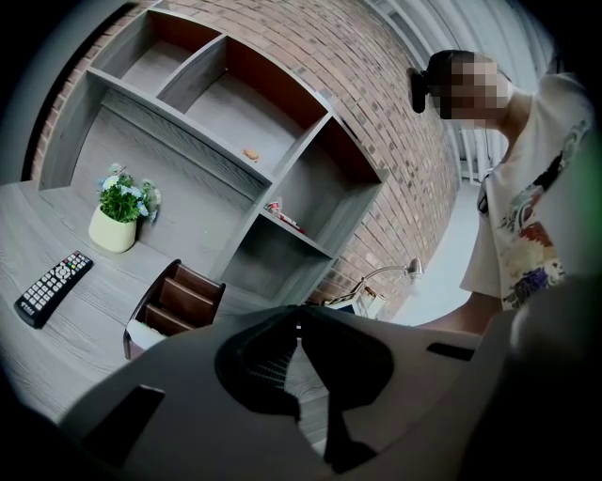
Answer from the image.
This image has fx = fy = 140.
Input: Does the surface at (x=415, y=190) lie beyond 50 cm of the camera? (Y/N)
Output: Y.
